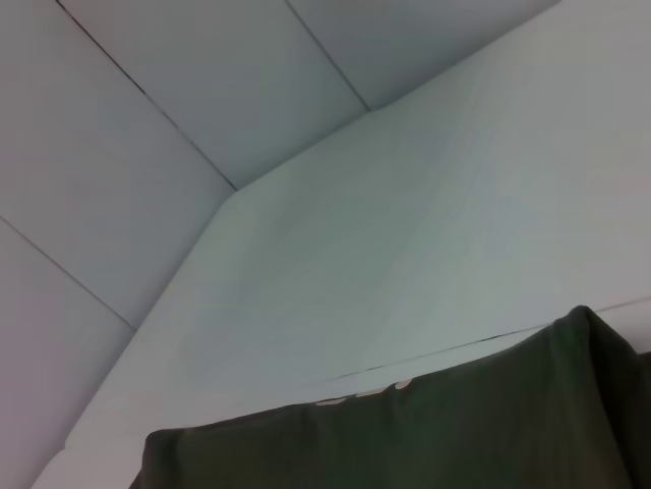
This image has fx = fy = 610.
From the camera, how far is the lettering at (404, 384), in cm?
46.8 cm, roughly.
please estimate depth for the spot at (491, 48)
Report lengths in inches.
It's about 33.5 in away.
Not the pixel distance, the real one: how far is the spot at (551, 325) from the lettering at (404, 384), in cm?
About 12.0 cm.
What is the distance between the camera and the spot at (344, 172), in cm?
Approximately 90.0 cm.
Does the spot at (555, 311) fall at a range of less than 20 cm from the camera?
No.
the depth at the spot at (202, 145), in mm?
1225 mm or so.
